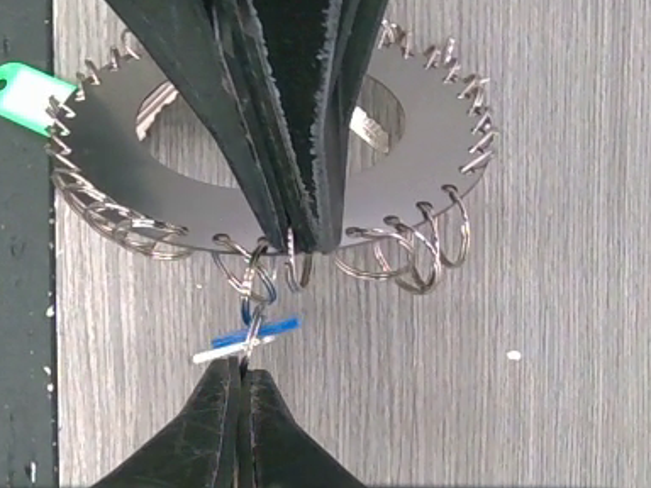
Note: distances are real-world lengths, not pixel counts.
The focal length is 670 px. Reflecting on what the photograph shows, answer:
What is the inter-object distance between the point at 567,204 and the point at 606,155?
2.6 centimetres

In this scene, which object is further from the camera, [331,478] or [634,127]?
[634,127]

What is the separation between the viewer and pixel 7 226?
254 mm

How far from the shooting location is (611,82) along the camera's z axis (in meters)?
0.29

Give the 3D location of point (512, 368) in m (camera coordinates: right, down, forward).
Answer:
(0.078, 0.053, 0.285)

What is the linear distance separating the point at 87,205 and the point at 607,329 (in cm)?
22.0

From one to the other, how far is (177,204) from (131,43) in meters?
0.11

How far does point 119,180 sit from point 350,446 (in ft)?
0.50

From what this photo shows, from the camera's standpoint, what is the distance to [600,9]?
29.3 centimetres

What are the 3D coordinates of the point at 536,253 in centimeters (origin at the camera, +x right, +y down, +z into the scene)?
(8.7, 0.4, 28.7)

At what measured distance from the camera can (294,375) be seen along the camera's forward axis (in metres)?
0.27

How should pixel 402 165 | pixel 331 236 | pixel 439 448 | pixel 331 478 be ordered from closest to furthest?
pixel 331 478
pixel 331 236
pixel 402 165
pixel 439 448

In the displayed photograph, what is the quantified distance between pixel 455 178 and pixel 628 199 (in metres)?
0.13

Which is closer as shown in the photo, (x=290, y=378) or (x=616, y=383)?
(x=290, y=378)

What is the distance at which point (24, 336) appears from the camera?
10.01 inches

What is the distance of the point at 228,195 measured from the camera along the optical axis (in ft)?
0.59

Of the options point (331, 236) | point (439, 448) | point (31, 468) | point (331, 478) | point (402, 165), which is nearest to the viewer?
point (331, 478)

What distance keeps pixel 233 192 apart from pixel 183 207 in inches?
0.55

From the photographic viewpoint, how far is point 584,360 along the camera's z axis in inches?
11.39

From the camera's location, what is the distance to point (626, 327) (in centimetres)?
29.2

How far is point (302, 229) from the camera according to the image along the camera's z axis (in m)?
0.15

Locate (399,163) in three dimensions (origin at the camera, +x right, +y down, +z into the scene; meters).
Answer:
(0.021, -0.023, 0.203)

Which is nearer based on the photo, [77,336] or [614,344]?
[77,336]
